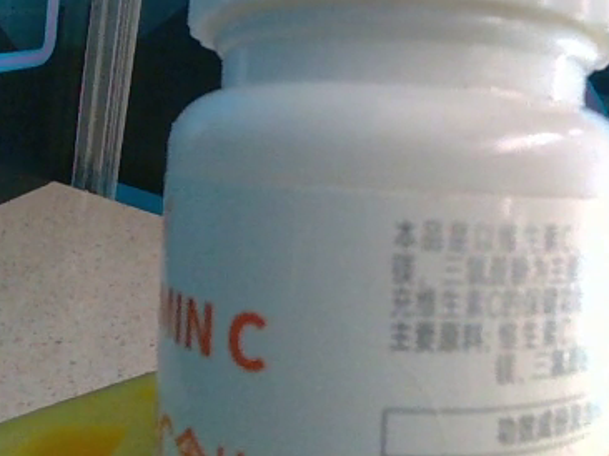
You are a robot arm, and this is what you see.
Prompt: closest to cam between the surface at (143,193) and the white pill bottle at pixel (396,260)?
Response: The white pill bottle at pixel (396,260).

